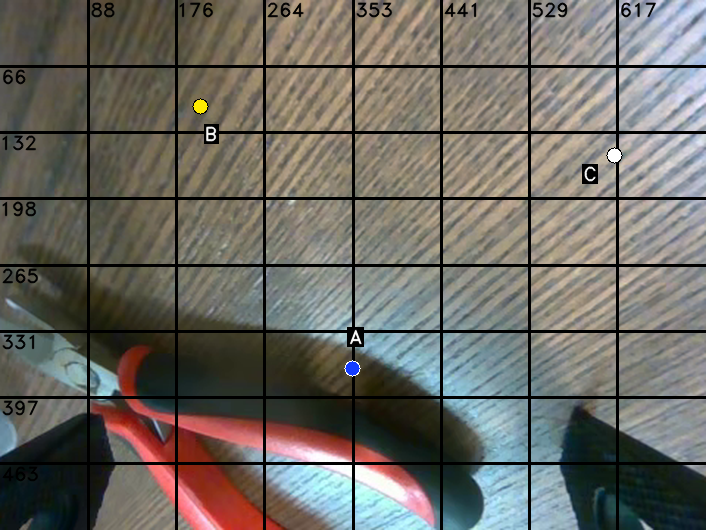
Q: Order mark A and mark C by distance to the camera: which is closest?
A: mark C
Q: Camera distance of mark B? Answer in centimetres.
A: 7.5
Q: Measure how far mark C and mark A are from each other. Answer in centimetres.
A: 5.9
